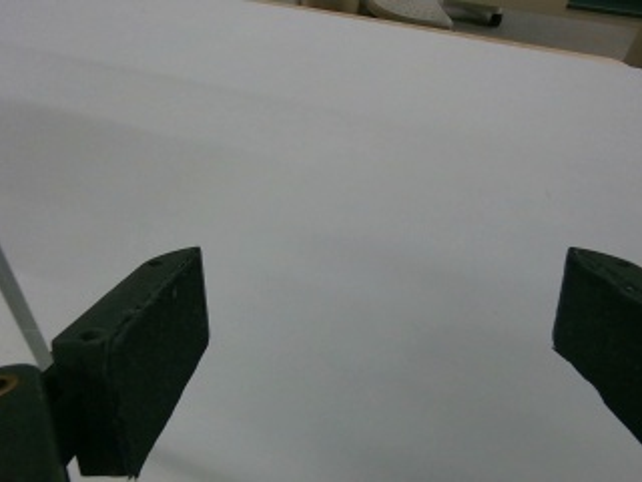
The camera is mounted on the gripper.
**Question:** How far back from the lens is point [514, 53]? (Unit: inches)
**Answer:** 14.5 inches

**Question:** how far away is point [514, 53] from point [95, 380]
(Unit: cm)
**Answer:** 40.8 centimetres

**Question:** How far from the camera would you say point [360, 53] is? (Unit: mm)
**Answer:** 364 millimetres

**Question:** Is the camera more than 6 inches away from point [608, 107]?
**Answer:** Yes

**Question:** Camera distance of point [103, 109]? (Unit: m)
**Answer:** 0.304 metres

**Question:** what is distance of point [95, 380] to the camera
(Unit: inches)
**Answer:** 2.5 inches

